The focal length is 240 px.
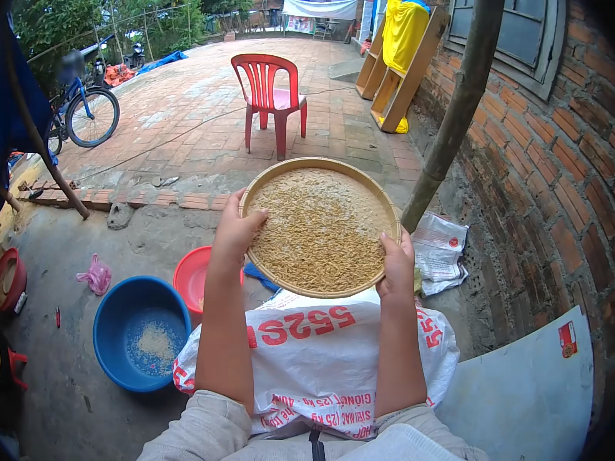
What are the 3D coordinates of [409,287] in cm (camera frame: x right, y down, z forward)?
(14.7, 8.2, 31.2)

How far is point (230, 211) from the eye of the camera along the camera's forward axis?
1.138 feet

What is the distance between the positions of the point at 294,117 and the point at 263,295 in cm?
138.6

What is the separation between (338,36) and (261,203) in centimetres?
813.4

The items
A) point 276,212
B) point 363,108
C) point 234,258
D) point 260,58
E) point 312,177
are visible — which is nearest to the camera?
point 234,258

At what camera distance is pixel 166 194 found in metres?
1.01

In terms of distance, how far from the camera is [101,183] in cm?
113.3

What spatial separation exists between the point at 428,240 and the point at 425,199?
1.274ft

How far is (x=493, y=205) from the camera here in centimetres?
80.7

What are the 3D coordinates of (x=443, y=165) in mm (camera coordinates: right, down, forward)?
(360, -170, 533)

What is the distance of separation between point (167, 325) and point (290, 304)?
1.546 ft

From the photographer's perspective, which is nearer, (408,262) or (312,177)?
(408,262)

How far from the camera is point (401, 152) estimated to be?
1497 millimetres

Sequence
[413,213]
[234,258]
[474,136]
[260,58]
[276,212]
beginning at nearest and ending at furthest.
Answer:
[234,258] < [276,212] < [413,213] < [260,58] < [474,136]

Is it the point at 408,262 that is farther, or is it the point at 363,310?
the point at 363,310

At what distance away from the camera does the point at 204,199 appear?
101.6 centimetres

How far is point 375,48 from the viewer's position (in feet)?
5.79

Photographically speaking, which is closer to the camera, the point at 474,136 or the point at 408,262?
the point at 408,262

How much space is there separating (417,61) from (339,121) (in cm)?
76.6

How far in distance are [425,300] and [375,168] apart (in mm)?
807

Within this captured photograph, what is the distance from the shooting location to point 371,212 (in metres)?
0.42

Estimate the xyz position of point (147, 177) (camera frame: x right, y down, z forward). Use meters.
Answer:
(-0.992, -0.334, 1.202)

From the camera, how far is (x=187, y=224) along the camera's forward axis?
3.139 ft
